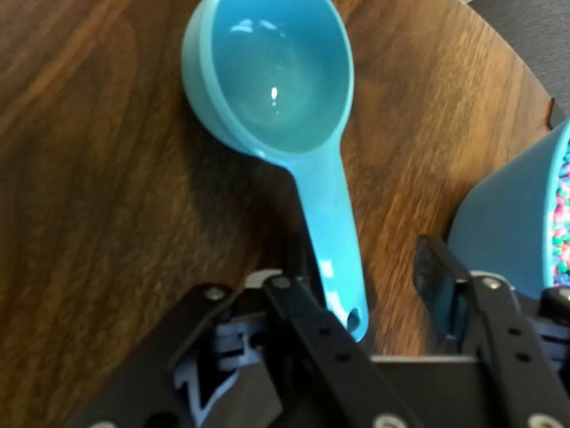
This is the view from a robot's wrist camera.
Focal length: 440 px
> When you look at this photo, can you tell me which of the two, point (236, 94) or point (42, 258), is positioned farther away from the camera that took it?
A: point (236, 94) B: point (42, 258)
A
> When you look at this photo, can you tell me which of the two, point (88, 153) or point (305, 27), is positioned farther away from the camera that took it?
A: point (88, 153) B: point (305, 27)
B
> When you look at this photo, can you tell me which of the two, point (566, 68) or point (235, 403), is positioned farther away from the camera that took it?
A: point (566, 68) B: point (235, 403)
A
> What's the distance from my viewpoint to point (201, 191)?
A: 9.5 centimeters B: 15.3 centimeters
B
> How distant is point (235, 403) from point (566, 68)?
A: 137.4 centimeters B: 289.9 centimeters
A
